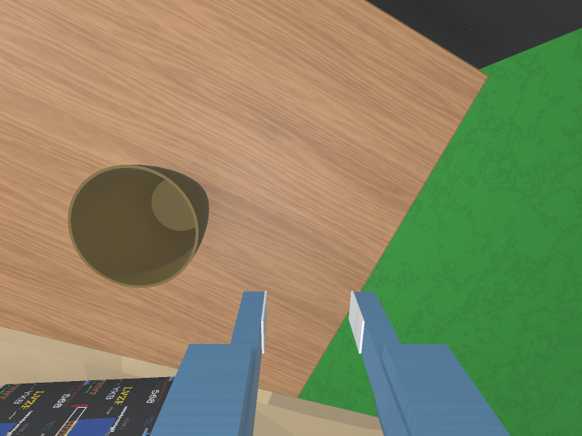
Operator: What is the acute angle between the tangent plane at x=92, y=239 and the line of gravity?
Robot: roughly 5 deg
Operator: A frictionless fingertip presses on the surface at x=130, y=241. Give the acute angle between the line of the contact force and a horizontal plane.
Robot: roughly 9 deg
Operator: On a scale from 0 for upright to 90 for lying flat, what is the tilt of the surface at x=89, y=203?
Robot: roughly 5 deg
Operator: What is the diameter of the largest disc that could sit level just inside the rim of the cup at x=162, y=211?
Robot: roughly 7 cm
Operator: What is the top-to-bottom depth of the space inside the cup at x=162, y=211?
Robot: roughly 8 cm
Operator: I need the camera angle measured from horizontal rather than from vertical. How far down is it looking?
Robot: roughly 77 deg
